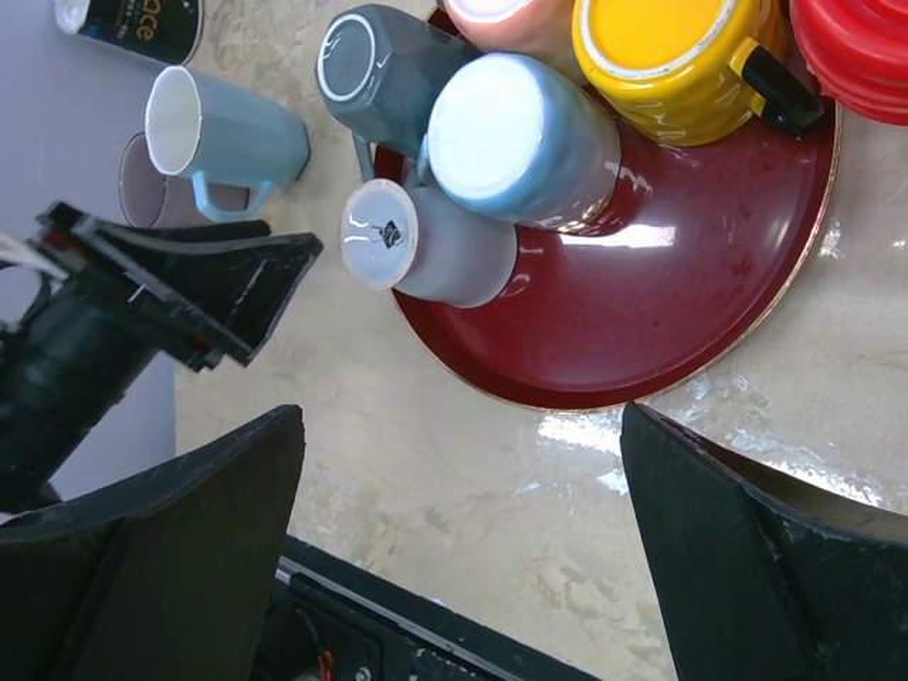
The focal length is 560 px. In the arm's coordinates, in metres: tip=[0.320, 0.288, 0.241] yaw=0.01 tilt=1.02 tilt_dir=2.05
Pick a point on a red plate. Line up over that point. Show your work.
Red plate: at (603, 319)
Going straight down, the gripper lands at: (675, 378)
Offset right in the image ≈ -0.051 m
Offset up in the image ≈ 0.035 m
Image right, in the arm's axes = (cos(yaw), sin(yaw)) = (cos(0.01), sin(0.01)) = (1.000, 0.010)
Image up, in the arm's axes = (-sin(yaw), cos(yaw)) = (-0.010, 1.000)
Move = offset right * image right + offset up * image up = -0.051 * (1.000, 0.010) + 0.035 * (-0.010, 1.000) = (-0.051, 0.034) m
New position = tip + move = (0.320, 0.288) + (-0.051, 0.034) = (0.269, 0.322) m
Length of the move = sqrt((-0.051)^2 + 0.034^2) = 0.061 m
Lined up before the move (within 0.02 m)? 0.061 >= 0.02, so no
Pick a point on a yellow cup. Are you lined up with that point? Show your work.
Yellow cup: at (688, 67)
Going straight down, the gripper lands at: (675, 378)
Offset right in the image ≈ 0.025 m
Offset up in the image ≈ 0.138 m
Image right, in the arm's axes = (cos(yaw), sin(yaw)) = (cos(0.01), sin(0.01)) = (1.000, 0.010)
Image up, in the arm's axes = (-sin(yaw), cos(yaw)) = (-0.010, 1.000)
Move = offset right * image right + offset up * image up = 0.025 * (1.000, 0.010) + 0.138 * (-0.010, 1.000) = (0.024, 0.138) m
New position = tip + move = (0.320, 0.288) + (0.024, 0.138) = (0.344, 0.426) m
Length of the move = sqrt(0.024^2 + 0.138^2) = 0.140 m
Lined up (within 0.02 m)? 0.140 >= 0.02, so no
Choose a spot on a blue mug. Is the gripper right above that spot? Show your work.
Blue mug: at (213, 131)
Going straight down, the gripper lands at: (675, 378)
Offset right in the image ≈ -0.308 m
Offset up in the image ≈ 0.178 m
Image right, in the arm's axes = (cos(yaw), sin(yaw)) = (cos(0.01), sin(0.01)) = (1.000, 0.010)
Image up, in the arm's axes = (-sin(yaw), cos(yaw)) = (-0.010, 1.000)
Move = offset right * image right + offset up * image up = -0.308 * (1.000, 0.010) + 0.178 * (-0.010, 1.000) = (-0.310, 0.175) m
New position = tip + move = (0.320, 0.288) + (-0.310, 0.175) = (0.010, 0.463) m
Length of the move = sqrt((-0.310)^2 + 0.175^2) = 0.356 m
Lined up (within 0.02 m)? 0.356 >= 0.02, so no
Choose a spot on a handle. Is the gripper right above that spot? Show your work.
Handle: at (789, 107)
Going straight down, the gripper lands at: (675, 378)
Offset right in the image ≈ 0.059 m
Offset up in the image ≈ 0.127 m
Image right, in the arm's axes = (cos(yaw), sin(yaw)) = (cos(0.01), sin(0.01)) = (1.000, 0.010)
Image up, in the arm's axes = (-sin(yaw), cos(yaw)) = (-0.010, 1.000)
Move = offset right * image right + offset up * image up = 0.059 * (1.000, 0.010) + 0.127 * (-0.010, 1.000) = (0.058, 0.128) m
New position = tip + move = (0.320, 0.288) + (0.058, 0.128) = (0.378, 0.416) m
Length of the move = sqrt(0.058^2 + 0.128^2) = 0.141 m
Lined up (within 0.02 m)? 0.141 >= 0.02, so no
